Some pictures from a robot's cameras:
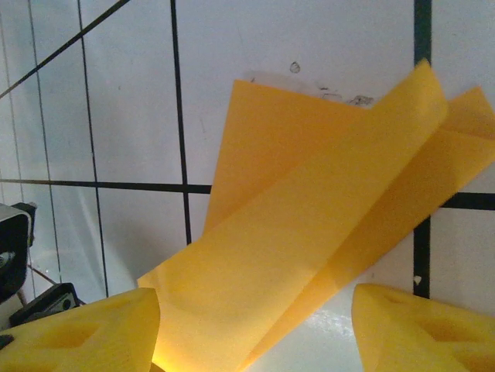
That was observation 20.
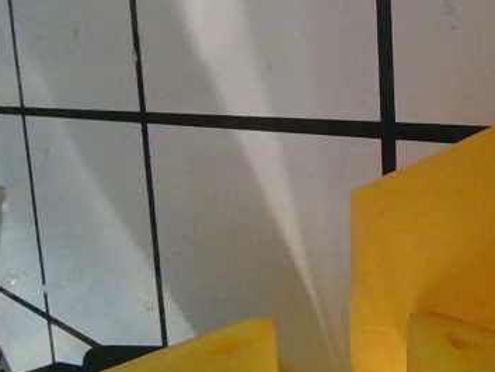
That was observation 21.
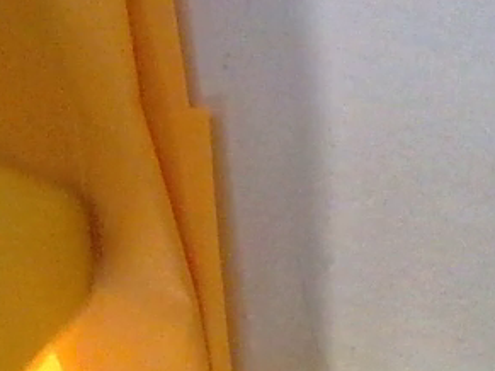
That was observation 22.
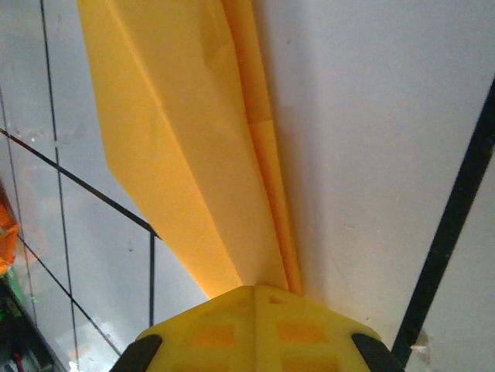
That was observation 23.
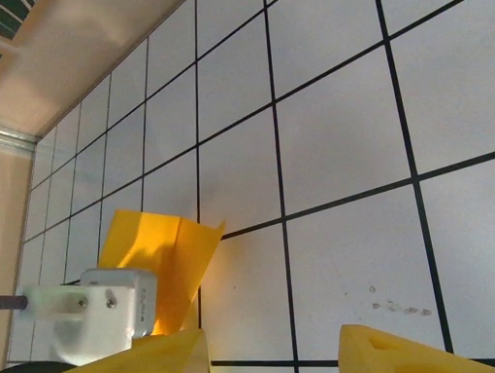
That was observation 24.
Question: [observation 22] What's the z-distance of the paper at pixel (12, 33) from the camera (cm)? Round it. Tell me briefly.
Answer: Close to 9 centimetres.

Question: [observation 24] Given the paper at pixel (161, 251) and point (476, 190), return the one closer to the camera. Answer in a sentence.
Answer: Pretty sure it's point (476, 190).

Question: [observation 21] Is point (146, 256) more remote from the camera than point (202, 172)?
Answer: yes

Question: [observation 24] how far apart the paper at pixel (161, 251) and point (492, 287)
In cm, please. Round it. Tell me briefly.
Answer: 24 centimetres

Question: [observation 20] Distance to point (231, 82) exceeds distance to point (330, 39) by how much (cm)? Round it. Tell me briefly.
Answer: Roughly 3 centimetres.

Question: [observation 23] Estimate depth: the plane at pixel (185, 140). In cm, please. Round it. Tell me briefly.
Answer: Somewhere near 10 centimetres.

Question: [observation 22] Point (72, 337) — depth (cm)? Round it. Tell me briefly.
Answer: Roughly 9 centimetres from the viewpoint.

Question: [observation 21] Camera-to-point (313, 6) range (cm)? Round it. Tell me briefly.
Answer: Roughly 13 centimetres.

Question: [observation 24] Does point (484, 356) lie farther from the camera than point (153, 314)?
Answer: no

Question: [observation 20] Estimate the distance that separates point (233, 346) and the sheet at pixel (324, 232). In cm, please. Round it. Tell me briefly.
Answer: 7 centimetres or so.

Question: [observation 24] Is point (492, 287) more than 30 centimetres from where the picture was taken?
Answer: no

